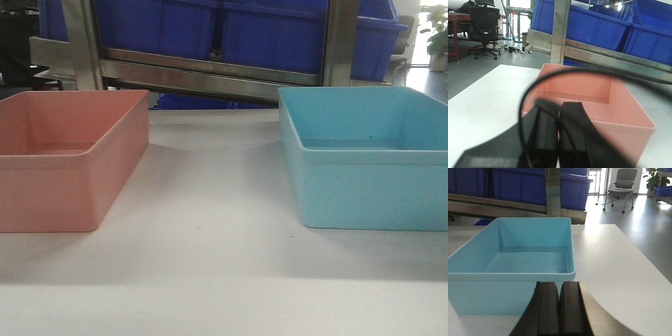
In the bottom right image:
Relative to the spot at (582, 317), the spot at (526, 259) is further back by 44.1 cm.
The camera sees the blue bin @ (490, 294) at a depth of 30.7 cm.
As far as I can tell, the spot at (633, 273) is 46.6 cm from the camera.
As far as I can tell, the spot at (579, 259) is 53.4 cm from the camera.
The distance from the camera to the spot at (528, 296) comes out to 30.9 cm.
